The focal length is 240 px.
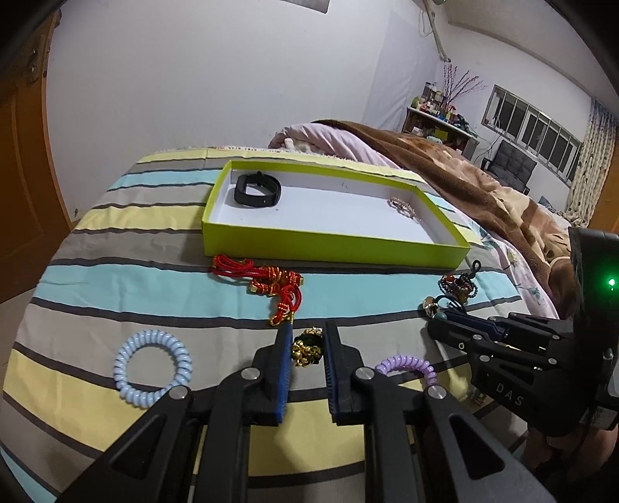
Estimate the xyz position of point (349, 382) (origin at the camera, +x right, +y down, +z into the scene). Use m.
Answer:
(0.015, 0.040, 0.075)

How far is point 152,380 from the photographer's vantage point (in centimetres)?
11.0

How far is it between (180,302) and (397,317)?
169mm

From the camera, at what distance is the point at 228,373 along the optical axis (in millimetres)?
128

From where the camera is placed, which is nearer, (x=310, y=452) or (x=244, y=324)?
(x=310, y=452)

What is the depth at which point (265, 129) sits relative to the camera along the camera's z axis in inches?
48.25

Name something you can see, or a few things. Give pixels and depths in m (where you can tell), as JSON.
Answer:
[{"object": "red cord charm", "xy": [270, 282]}, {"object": "blue coil", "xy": [153, 367], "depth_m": 0.116}, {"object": "striped cover", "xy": [115, 279], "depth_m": 0.151}, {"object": "brown blanket", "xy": [483, 193], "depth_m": 0.599}]

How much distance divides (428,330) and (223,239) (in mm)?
181

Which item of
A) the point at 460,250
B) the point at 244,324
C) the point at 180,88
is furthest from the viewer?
the point at 180,88

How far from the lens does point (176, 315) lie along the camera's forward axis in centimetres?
14.6

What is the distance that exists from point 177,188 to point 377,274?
0.858 feet

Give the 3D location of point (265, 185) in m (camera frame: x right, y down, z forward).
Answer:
(-0.051, -0.102, 0.285)

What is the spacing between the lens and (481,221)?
49.8 cm

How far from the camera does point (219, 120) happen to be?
1020mm

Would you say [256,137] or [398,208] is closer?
[398,208]

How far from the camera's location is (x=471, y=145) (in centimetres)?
169.4

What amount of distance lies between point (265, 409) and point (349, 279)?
15.3 cm

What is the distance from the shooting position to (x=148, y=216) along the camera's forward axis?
214 mm
